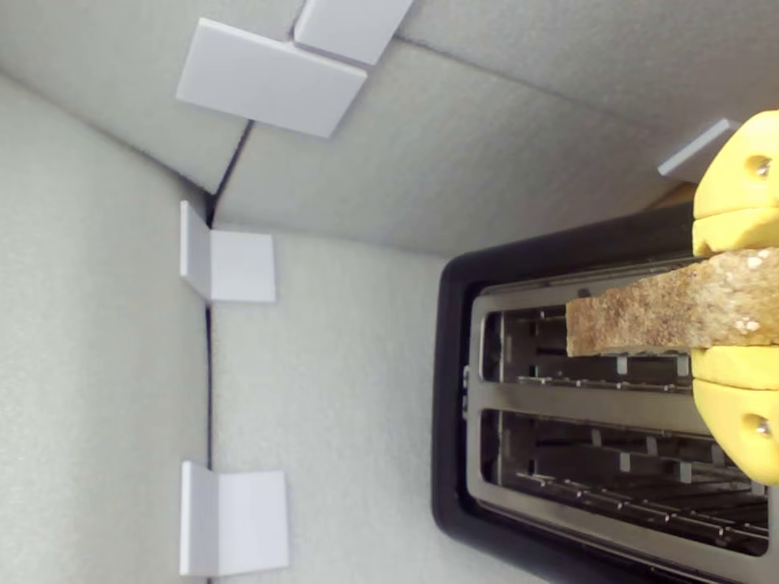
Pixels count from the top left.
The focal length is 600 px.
What does the cream-white plastic block at (258, 79) measure lengthwise? Roughly is fine.
=> 13 cm
How far does the cream-white plastic block at (258, 79) lie from the point of view of this shot? Roughly is fine.
=> 47 cm
